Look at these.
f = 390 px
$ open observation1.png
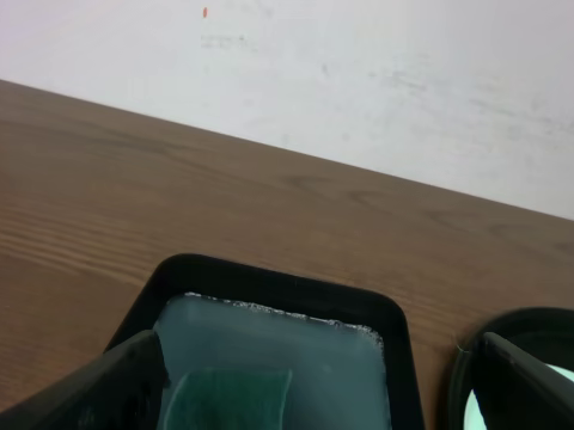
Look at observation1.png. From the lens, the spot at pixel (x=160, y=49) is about 58cm away.
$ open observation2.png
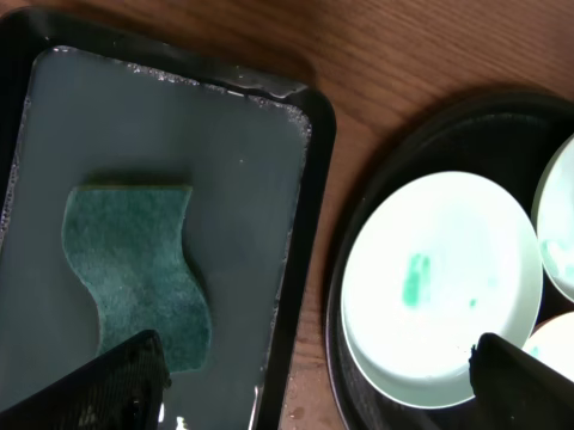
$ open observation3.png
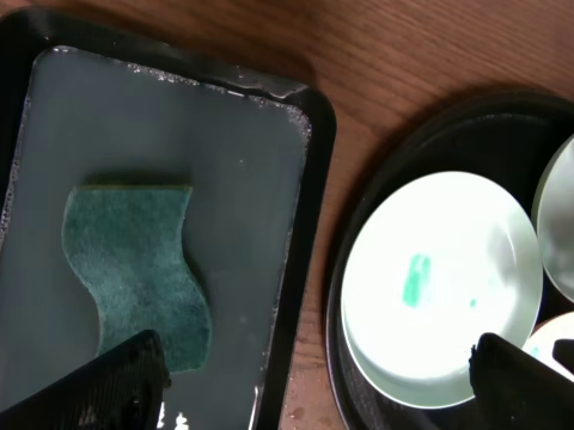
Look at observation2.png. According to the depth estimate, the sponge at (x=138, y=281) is 24cm from the camera.
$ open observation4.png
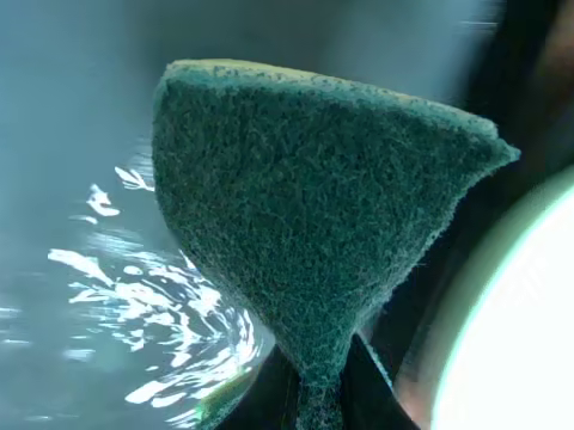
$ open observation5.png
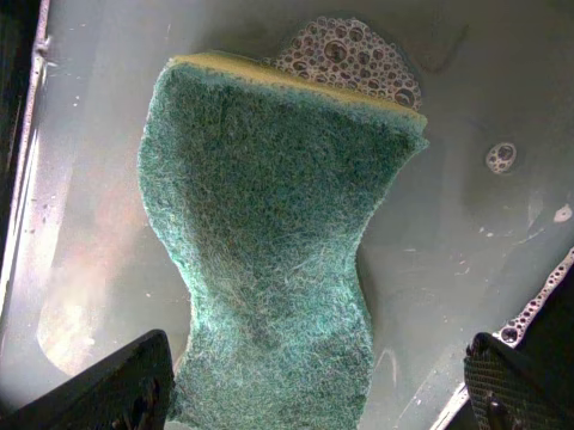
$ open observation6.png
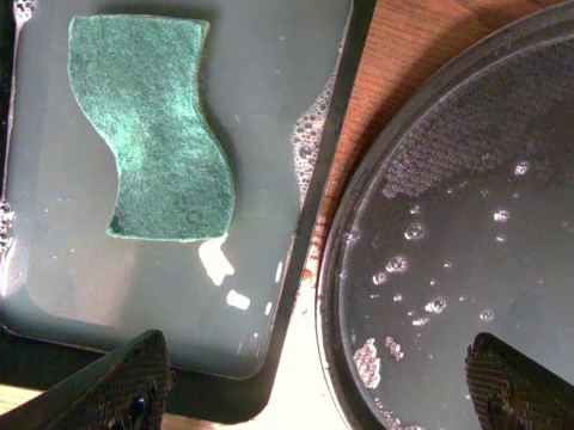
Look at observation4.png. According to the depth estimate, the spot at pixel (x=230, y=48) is 13cm from the camera.
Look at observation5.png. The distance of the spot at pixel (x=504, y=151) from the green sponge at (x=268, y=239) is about 7cm.
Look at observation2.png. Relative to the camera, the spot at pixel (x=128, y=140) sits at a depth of 25cm.
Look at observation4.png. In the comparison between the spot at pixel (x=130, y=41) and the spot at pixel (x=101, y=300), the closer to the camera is the spot at pixel (x=130, y=41).
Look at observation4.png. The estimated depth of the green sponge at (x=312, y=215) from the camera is 7cm.
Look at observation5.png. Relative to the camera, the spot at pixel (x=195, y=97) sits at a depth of 8cm.
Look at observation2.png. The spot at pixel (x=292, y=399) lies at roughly 29cm from the camera.
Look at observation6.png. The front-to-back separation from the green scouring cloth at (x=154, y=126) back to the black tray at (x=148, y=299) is 5cm.
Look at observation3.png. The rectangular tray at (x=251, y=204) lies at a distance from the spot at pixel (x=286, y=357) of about 11cm.
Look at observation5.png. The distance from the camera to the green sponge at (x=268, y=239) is 9cm.
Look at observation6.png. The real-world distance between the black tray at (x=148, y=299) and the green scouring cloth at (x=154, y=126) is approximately 11cm.
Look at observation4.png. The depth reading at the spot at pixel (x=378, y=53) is 14cm.
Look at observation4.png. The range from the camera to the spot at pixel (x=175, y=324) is 15cm.
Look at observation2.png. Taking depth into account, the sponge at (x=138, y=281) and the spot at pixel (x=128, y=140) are 9cm apart.
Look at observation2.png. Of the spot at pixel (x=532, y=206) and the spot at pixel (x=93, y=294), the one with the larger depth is the spot at pixel (x=532, y=206).
